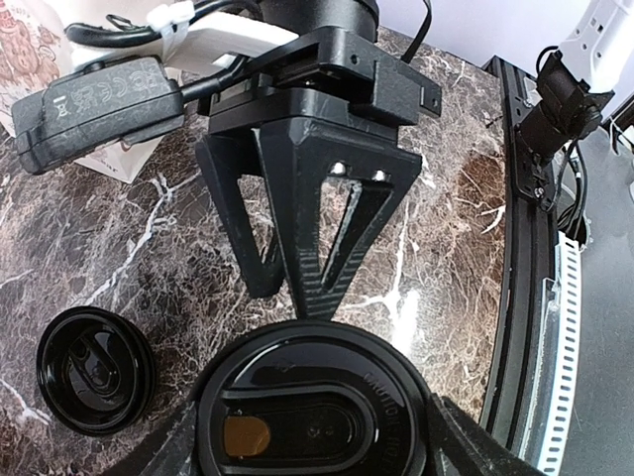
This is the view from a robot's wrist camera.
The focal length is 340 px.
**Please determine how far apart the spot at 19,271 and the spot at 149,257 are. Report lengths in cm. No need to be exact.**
Close to 14 centimetres.

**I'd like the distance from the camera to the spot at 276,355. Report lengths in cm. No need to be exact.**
10 centimetres.

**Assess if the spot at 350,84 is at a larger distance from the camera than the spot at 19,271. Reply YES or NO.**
NO.

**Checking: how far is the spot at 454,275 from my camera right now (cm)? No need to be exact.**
It's 30 centimetres away.

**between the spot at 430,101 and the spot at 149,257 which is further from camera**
The spot at 149,257 is the farther one.

